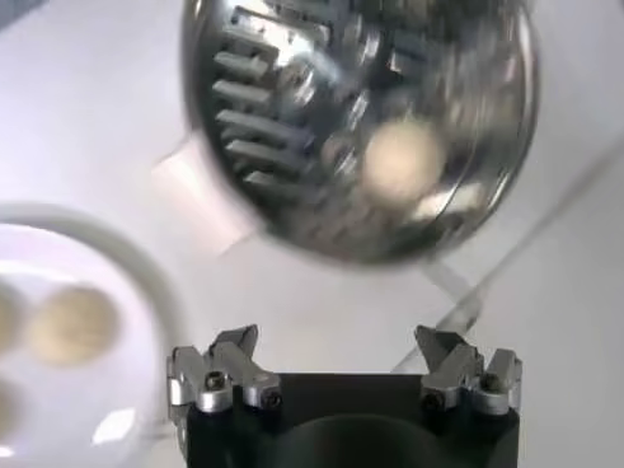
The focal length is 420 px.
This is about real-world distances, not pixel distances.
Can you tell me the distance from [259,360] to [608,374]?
1.857 feet

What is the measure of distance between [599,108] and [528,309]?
1.079 ft

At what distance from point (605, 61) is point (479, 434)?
71.4 cm

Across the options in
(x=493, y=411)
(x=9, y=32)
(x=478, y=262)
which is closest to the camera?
(x=493, y=411)

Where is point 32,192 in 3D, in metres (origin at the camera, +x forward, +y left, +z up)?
(0.443, 0.297, 0.044)

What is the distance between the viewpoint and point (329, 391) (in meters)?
0.154

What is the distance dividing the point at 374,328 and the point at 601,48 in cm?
54.9

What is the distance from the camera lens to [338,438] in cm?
12.7

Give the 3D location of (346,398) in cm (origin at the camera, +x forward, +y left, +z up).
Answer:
(15.0, -1.2, -6.0)

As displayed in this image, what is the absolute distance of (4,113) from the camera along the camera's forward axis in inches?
17.07

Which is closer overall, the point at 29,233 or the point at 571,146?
the point at 29,233

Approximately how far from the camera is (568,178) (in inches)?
24.40

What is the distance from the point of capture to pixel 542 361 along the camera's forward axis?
0.625 m

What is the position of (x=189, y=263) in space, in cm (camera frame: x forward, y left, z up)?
(48.7, 14.2, -3.5)

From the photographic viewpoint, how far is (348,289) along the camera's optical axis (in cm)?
54.0

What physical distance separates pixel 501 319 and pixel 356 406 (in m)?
0.529

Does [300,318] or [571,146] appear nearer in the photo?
[300,318]

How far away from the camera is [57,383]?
458 mm

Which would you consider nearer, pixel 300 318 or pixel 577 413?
pixel 300 318

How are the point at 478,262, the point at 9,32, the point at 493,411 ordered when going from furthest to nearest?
the point at 478,262
the point at 9,32
the point at 493,411

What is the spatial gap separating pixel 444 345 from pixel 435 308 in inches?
15.90

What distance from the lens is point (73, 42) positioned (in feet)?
1.464

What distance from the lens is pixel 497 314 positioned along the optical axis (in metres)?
0.598
